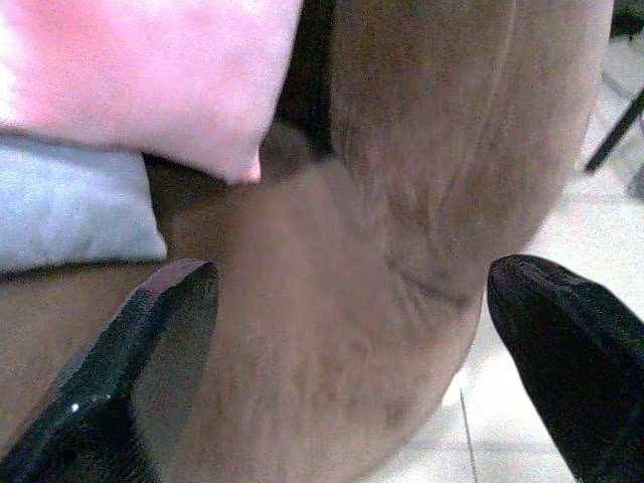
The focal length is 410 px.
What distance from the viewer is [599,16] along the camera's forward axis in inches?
11.08

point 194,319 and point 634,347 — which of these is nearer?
point 634,347

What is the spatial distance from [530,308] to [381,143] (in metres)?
0.322

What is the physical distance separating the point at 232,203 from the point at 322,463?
271 millimetres

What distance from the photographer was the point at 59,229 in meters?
0.338

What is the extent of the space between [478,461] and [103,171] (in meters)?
0.699

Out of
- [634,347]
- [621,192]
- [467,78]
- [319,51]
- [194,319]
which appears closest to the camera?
[634,347]

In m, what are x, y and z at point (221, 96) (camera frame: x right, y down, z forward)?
(-0.086, -0.125, 0.367)

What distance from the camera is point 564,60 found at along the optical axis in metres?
0.280

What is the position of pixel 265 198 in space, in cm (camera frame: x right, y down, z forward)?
(-6.1, -4.2, 46.8)

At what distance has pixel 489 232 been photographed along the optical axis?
325 mm

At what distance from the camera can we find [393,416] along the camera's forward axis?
1.198 ft

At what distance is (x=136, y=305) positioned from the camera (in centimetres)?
7.2

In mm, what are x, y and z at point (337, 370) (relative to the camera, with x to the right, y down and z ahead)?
(17, 121, 368)

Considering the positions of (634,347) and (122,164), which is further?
(122,164)

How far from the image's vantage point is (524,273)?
8.7 cm

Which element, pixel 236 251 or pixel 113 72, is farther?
pixel 236 251

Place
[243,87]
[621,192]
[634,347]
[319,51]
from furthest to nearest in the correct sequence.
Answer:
[621,192] → [319,51] → [243,87] → [634,347]

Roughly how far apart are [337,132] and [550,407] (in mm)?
435

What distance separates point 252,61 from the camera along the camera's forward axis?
37.0 cm

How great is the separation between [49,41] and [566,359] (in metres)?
0.348

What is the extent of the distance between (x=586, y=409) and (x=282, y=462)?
0.313 metres

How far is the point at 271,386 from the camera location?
0.351m
